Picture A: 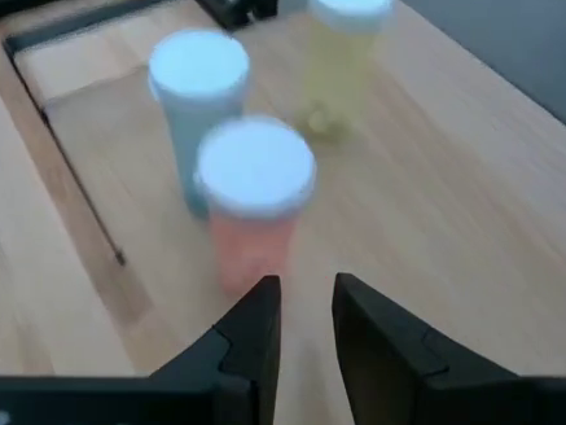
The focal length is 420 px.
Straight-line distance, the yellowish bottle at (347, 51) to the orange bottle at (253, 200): 81 mm.
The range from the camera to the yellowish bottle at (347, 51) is 146 mm.
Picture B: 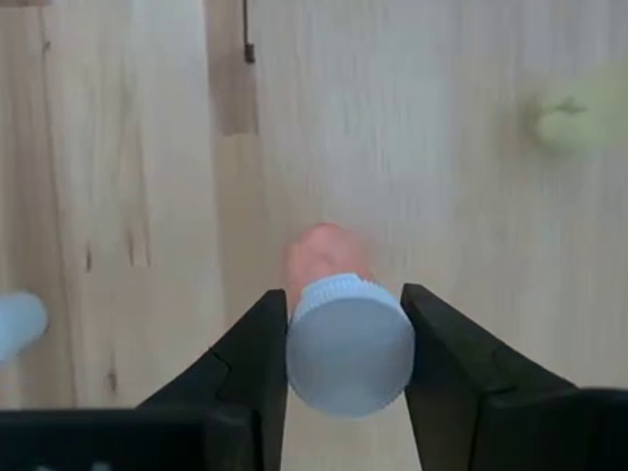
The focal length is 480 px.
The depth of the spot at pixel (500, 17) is 161 mm.
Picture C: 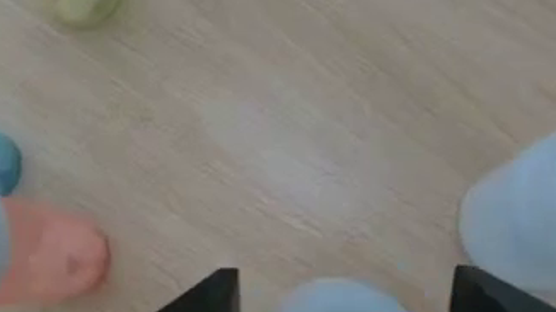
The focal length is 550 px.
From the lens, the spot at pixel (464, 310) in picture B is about 165 mm away.
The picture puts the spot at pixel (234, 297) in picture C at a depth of 96 mm.
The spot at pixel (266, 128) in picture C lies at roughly 156 mm from the camera.
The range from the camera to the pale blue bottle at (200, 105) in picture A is 111 mm.
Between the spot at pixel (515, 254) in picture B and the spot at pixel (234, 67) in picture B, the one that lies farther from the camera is the spot at pixel (234, 67) in picture B.
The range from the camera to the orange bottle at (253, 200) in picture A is 93 mm.
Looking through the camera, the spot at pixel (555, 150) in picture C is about 95 mm away.
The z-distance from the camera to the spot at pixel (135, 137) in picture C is 159 mm.
